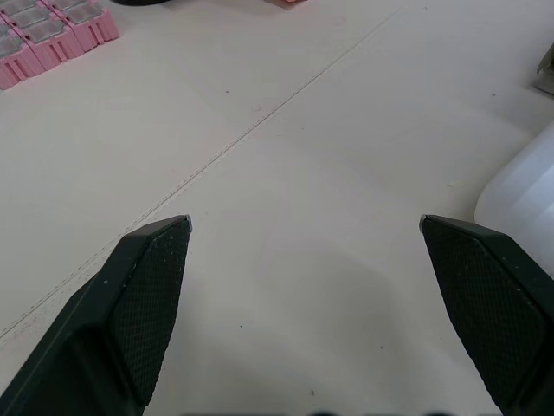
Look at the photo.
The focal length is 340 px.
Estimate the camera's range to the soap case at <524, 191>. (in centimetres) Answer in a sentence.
The distance between the lens and the soap case at <524, 191> is 11.8 cm.
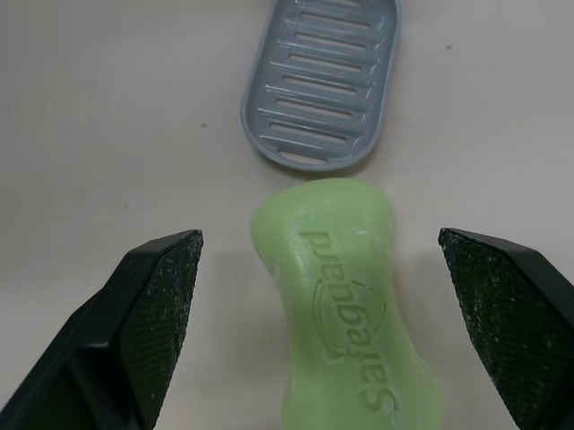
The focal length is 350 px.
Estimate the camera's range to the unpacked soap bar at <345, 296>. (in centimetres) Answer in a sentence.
The distance between the lens and the unpacked soap bar at <345, 296> is 9.9 cm.
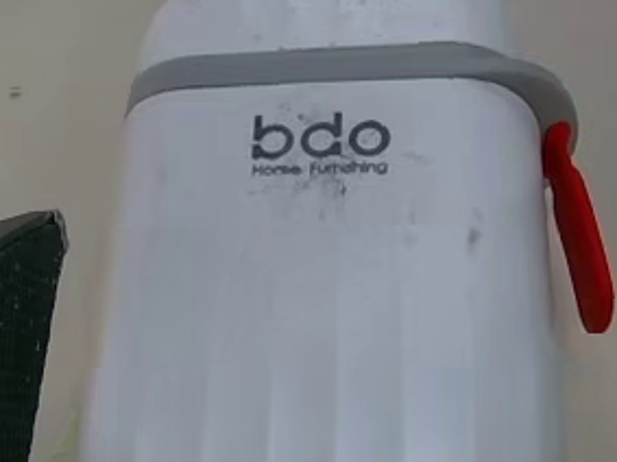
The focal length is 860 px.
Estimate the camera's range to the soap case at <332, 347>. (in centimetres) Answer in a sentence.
The distance between the lens and the soap case at <332, 347> is 11.7 cm.
